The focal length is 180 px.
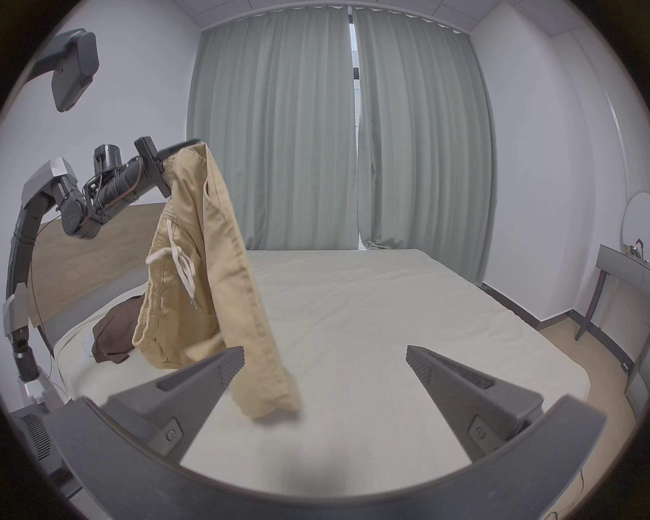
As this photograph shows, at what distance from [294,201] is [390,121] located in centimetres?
101.1

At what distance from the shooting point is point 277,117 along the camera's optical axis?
44.48 inches

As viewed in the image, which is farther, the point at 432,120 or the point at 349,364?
the point at 432,120

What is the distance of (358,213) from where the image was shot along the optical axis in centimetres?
139.5

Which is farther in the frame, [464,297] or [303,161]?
[303,161]

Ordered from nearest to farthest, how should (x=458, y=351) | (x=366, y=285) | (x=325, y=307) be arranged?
(x=458, y=351), (x=325, y=307), (x=366, y=285)

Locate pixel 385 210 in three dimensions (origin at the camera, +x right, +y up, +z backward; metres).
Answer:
(0.485, 0.405, -1.340)

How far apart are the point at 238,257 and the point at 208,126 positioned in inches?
68.19

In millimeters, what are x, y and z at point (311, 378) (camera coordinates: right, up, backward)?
(-30, -271, -358)

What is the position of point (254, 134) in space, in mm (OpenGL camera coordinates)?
(-566, 1014, -1172)

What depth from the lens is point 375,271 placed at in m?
0.991

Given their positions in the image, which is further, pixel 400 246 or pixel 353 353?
pixel 400 246

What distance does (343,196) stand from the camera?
4.421 feet

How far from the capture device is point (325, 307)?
2.129ft

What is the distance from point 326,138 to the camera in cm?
120.2

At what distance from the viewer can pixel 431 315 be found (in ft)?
1.834

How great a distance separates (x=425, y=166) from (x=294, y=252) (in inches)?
51.14

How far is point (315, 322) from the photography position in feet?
1.850

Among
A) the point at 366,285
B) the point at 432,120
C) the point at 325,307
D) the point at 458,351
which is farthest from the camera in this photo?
the point at 432,120

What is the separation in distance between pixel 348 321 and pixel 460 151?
1.654m

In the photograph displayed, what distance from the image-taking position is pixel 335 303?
672 mm

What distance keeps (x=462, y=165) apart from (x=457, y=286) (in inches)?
44.64

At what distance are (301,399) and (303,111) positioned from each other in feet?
5.503
